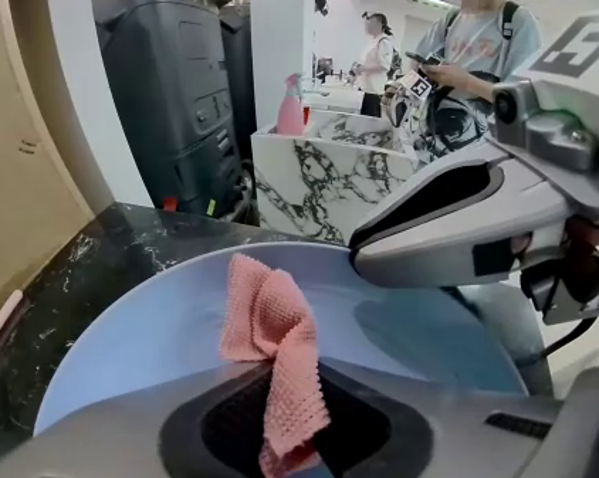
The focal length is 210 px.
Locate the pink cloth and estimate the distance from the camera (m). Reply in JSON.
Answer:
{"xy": [274, 345], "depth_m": 0.098}

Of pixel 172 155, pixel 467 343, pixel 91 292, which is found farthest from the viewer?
pixel 172 155

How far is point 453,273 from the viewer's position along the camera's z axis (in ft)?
0.28

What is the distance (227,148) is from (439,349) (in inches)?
38.09

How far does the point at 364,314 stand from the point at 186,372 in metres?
0.12

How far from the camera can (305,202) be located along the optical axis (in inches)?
26.32

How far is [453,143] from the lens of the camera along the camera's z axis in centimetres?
67.8

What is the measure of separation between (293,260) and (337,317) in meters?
0.05

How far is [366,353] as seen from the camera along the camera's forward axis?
0.12 meters

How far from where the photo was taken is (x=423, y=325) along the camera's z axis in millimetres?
116

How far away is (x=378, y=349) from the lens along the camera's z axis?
11.7cm

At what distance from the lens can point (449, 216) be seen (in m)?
0.09

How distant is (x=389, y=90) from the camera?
682mm

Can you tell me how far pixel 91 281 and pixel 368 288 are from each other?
0.765 feet

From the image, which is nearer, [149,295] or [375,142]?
[149,295]

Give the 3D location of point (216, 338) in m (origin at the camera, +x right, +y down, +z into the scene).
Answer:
(-0.051, 0.062, 0.120)

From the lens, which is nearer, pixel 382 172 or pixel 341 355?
pixel 341 355

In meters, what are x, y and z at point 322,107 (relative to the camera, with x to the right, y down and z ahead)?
(0.164, -0.894, 1.350)
